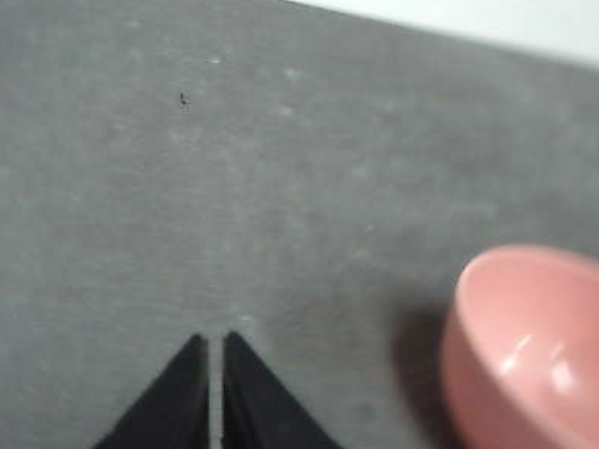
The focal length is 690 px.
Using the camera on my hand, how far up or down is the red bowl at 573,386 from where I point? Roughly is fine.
12 cm down

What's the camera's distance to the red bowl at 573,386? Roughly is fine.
31 cm

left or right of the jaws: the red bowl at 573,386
right

